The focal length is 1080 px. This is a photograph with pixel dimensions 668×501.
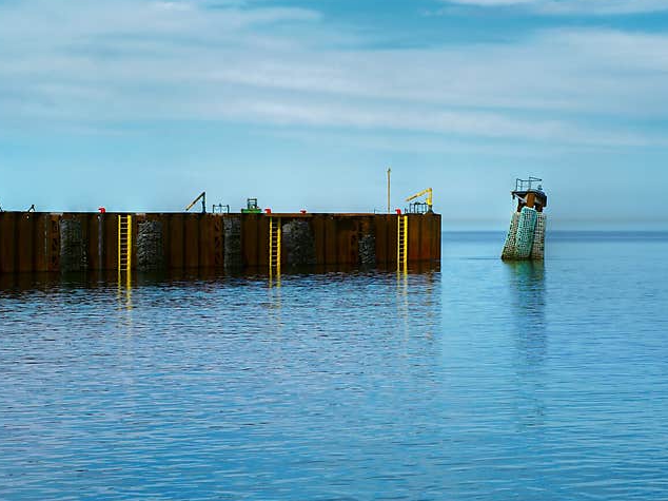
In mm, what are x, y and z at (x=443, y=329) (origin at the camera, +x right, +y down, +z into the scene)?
(4911, 3561, 48793)

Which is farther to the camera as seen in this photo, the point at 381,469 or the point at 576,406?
the point at 576,406

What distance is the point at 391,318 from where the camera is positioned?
53.6m

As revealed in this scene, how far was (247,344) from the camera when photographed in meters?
41.3

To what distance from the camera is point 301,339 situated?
4347cm

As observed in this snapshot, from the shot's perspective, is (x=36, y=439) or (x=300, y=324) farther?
(x=300, y=324)

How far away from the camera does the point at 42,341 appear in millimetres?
41871

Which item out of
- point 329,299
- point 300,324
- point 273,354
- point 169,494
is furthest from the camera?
point 329,299

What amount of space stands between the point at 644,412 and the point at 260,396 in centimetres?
980

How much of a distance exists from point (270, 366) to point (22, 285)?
1662 inches

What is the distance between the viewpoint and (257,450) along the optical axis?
21662 millimetres

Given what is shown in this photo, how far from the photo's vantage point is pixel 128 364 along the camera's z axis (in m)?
35.3

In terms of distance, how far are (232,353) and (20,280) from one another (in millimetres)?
43607

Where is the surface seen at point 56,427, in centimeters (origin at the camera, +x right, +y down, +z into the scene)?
(-618, 394, 2413)

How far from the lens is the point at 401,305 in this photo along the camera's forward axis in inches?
2431

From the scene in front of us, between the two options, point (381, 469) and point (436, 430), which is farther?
point (436, 430)

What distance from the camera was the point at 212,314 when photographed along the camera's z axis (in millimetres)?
53625

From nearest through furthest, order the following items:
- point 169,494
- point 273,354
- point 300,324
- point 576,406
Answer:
point 169,494 < point 576,406 < point 273,354 < point 300,324

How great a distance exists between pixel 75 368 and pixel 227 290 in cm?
3681

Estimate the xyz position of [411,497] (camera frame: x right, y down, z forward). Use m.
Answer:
(1.30, 4.14, 18.20)

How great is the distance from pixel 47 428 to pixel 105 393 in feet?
16.6

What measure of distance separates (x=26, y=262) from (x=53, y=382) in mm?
50673

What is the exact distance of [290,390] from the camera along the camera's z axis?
29.8 metres
